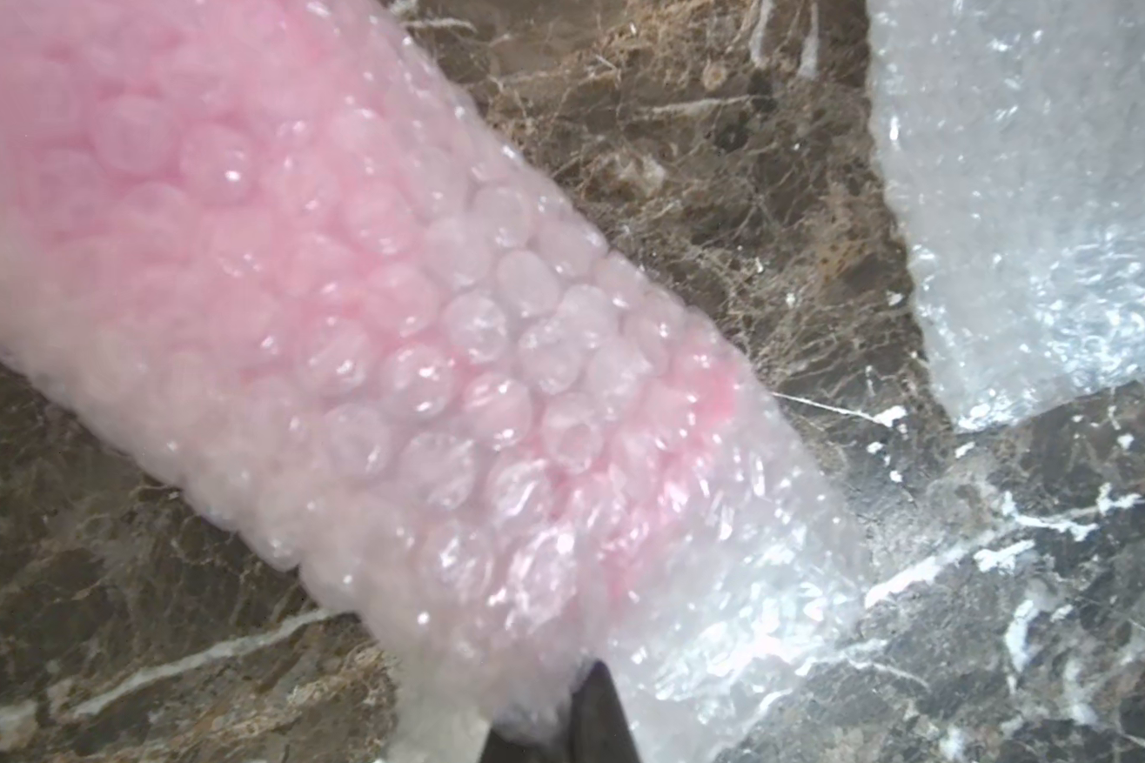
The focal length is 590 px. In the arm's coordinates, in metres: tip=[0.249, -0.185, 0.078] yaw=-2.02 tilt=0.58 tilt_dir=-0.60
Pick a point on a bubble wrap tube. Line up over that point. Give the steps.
Bubble wrap tube: at (1134, 11)
Spot straight below the gripper: (531, 583)
Gap right in the picture ≈ 0.178 m
Gap up in the picture ≈ 0.156 m
Picture right, in the arm's axes = (cos(yaw), sin(yaw)) = (cos(-2.02), sin(-2.02)) = (-0.434, -0.901)
Picture up, in the arm's axes = (-sin(yaw), cos(yaw)) = (0.901, -0.434)
Move = gap right × picture right + gap up × picture up = 0.178 × (-0.434, -0.901) + 0.156 × (0.901, -0.434) = (0.063, -0.228) m
Goal = tip + move = (0.249, -0.185) + (0.063, -0.228) = (0.312, -0.413) m
Length of the move = √(0.063² + (-0.228)²) = 0.237 m
Already lined up (within 0.02 m)? 0.237 ≥ 0.02, so no
